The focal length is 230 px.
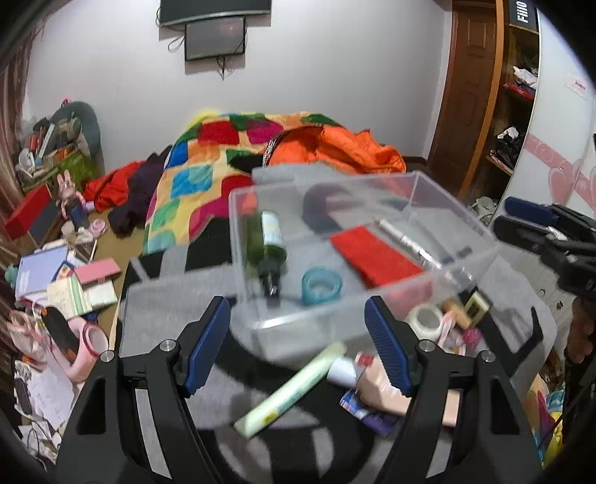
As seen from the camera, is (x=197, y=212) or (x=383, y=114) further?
(x=383, y=114)

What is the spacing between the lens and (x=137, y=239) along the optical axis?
0.66 metres

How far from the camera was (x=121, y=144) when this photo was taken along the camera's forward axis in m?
1.23

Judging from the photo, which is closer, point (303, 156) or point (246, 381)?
point (246, 381)

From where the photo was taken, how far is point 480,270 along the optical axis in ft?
0.61

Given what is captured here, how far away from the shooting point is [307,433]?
0.402 ft

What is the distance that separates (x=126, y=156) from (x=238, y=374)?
188.5 centimetres

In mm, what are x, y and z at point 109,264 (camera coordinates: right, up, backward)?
(-586, -74, -530)

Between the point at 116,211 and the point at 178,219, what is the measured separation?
473 mm

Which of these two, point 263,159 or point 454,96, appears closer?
point 263,159

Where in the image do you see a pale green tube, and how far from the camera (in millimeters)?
[290, 387], 141 millimeters

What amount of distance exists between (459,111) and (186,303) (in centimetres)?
246.9

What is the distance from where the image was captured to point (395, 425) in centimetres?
11.7

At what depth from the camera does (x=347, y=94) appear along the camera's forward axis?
61.92 inches

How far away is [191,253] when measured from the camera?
10.65 inches

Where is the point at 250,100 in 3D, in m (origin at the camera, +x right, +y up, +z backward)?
(-0.350, 1.016, -1.415)

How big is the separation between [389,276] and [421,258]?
7.6 cm

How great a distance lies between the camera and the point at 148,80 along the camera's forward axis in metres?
1.02
